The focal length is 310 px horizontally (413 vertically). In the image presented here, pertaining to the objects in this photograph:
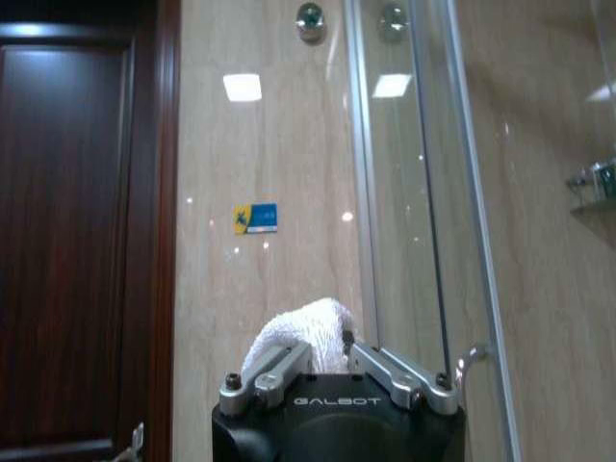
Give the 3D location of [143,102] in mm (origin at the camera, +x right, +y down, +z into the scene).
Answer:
(-537, -332, 1012)

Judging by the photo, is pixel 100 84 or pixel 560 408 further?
pixel 100 84

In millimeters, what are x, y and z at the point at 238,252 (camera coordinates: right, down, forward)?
(-195, 30, 863)

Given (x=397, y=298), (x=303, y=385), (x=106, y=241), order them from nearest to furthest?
(x=303, y=385), (x=397, y=298), (x=106, y=241)

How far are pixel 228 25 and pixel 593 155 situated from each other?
4.011 ft

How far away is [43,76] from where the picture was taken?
1.01 m

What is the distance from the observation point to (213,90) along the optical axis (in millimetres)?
934

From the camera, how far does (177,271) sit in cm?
84.5

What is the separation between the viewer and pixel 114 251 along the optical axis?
0.94 m

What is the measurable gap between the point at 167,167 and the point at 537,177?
1.13 meters

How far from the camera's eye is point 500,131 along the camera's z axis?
994 millimetres

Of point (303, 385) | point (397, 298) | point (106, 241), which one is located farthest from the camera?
point (106, 241)

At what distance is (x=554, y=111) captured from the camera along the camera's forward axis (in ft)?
3.35

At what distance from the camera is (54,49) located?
1.02 meters

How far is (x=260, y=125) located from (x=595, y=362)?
1101mm

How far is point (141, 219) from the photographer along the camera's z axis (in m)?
0.95

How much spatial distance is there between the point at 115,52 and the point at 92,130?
0.22 m

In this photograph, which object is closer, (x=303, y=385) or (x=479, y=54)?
(x=303, y=385)

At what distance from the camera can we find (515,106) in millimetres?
1014

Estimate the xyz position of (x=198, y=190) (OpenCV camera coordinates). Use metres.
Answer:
(-0.312, -0.102, 0.885)

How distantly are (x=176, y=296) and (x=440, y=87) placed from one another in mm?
723

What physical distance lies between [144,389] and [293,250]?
1.674 ft

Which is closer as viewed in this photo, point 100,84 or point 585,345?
point 585,345
